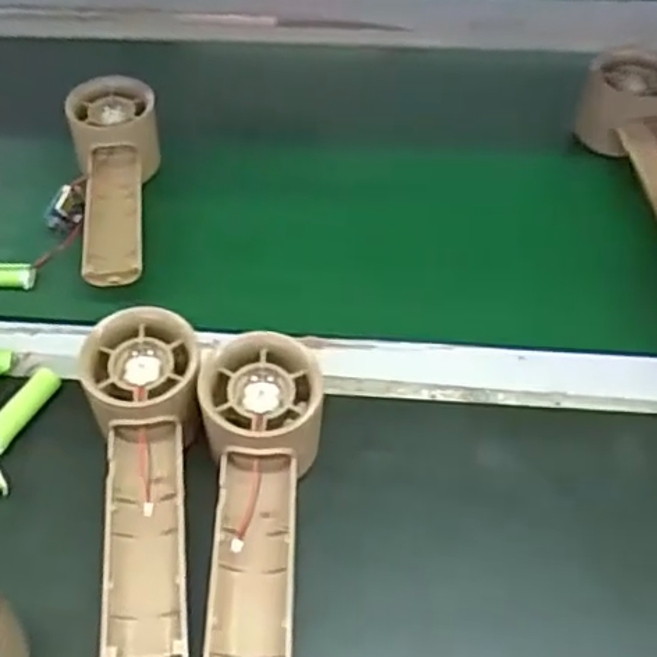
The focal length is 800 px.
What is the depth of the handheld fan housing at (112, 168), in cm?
52.1
